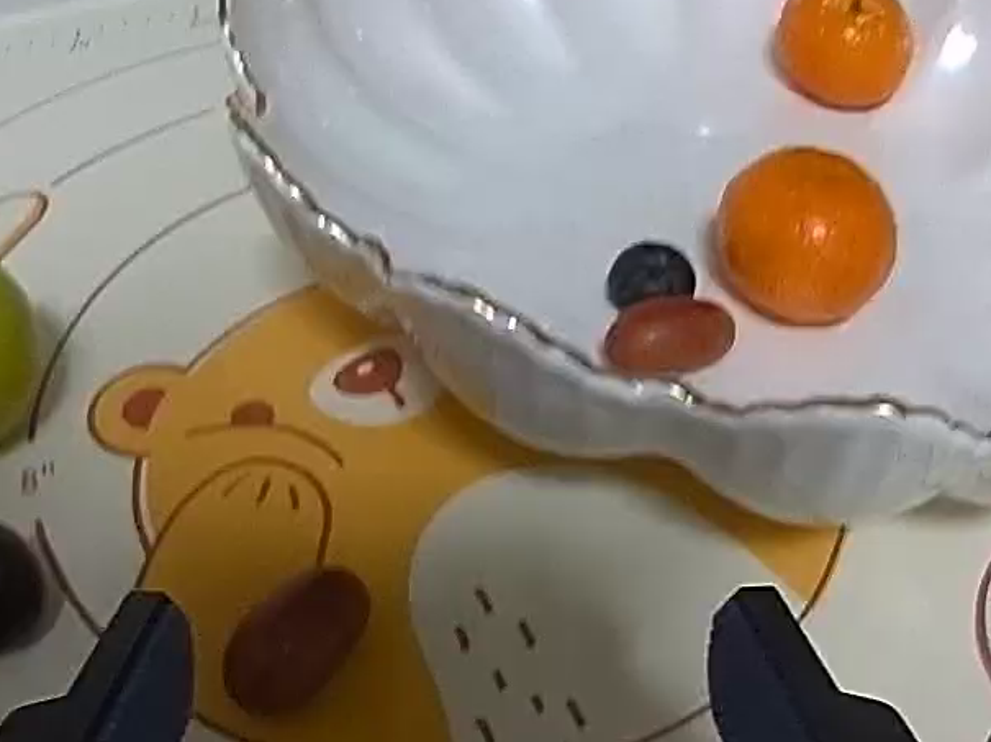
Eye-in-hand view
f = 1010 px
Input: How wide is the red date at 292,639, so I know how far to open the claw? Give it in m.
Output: Best guess: 0.020 m.
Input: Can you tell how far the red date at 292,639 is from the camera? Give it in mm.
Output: Close to 173 mm.
